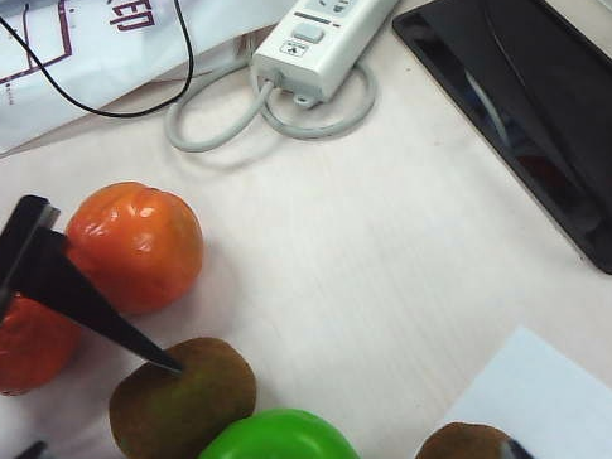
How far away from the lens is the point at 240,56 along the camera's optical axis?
46.8 cm

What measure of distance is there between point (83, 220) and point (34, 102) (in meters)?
0.177

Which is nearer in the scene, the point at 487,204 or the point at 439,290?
the point at 439,290

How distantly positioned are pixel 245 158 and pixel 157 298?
13.0 cm

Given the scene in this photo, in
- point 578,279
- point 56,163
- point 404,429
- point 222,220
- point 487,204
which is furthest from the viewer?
point 56,163

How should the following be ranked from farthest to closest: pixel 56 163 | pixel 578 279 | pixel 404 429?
pixel 56 163 > pixel 578 279 > pixel 404 429

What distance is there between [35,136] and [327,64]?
236 mm

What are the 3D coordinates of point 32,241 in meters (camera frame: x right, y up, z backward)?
(-0.115, -0.005, -0.248)

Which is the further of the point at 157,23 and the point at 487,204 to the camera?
the point at 157,23

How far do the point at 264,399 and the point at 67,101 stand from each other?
0.920ft

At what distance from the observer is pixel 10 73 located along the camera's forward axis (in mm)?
465

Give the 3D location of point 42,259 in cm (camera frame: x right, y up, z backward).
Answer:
(-11.2, -1.3, -25.0)

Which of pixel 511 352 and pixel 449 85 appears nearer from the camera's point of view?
pixel 511 352

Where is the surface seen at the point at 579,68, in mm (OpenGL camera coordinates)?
(194, 114, -400)

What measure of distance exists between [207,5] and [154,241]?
0.686ft

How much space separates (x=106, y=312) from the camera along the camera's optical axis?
10.35 inches

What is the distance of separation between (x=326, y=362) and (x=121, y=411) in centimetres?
11.1

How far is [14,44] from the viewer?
0.479 metres

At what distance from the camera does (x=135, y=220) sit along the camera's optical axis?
0.320 metres

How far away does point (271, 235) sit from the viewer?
38.0 cm

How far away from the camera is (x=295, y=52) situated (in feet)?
1.317

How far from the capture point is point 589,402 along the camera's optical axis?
0.293 meters

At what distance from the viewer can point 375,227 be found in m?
0.369
